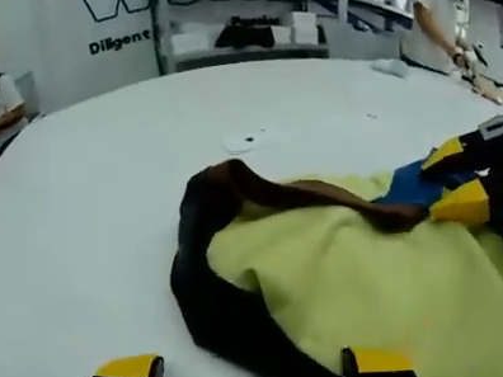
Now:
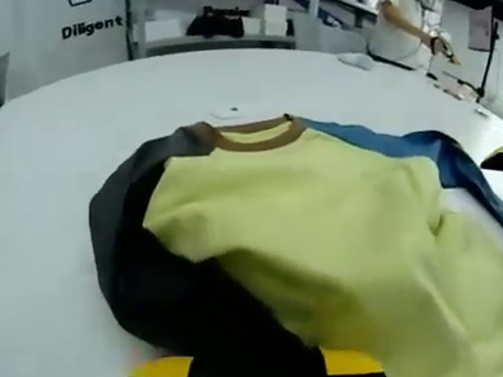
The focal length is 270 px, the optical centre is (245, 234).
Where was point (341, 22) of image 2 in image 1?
[371, 26]
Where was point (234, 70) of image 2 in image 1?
[259, 85]
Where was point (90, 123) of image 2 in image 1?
[96, 158]
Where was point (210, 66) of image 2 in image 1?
[233, 82]
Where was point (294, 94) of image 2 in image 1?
[324, 113]
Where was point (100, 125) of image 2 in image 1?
[106, 160]
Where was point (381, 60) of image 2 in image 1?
[415, 65]
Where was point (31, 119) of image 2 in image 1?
[43, 149]
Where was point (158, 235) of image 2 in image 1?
moved
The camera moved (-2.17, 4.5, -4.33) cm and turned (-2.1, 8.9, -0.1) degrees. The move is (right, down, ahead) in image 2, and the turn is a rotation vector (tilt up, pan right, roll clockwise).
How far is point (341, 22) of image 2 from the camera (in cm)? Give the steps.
In image 1: (371, 26)
Lens distortion: too large to triangulate
Depth ~ 249.1 cm
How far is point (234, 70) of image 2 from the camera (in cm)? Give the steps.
In image 1: (259, 85)
Lens distortion: too large to triangulate
Depth ~ 52.9 cm
